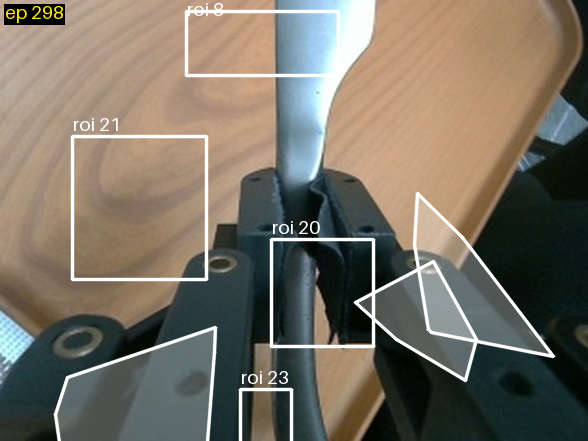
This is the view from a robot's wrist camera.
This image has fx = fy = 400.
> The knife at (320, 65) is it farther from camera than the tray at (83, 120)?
No
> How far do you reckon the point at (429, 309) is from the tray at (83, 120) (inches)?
About 5.3 inches
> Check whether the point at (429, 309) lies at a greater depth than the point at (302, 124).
No
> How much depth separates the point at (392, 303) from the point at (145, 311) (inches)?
About 2.7 inches
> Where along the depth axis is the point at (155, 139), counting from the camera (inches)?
About 6.0 inches
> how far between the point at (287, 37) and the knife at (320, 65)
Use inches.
About 0.4 inches
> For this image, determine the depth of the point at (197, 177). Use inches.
About 6.3 inches
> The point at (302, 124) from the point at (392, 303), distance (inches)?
About 1.9 inches
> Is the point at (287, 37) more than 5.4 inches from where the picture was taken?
No
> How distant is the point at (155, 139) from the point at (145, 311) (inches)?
About 2.6 inches
